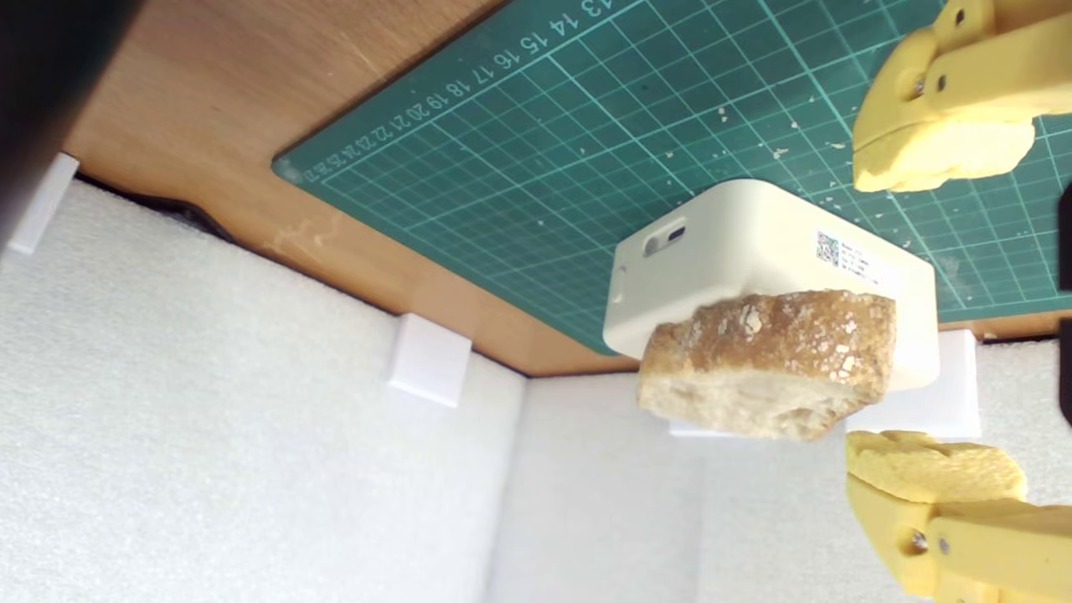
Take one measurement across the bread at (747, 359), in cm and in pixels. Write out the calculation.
Real size ≈ 11.3 cm
Edge pixels: (643, 352), (891, 370)
Size in pixels = √((891 − 643)² + (370 − 352)²) = 249 px
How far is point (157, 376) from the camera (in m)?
0.421
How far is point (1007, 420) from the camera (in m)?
0.364
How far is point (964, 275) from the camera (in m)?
0.323
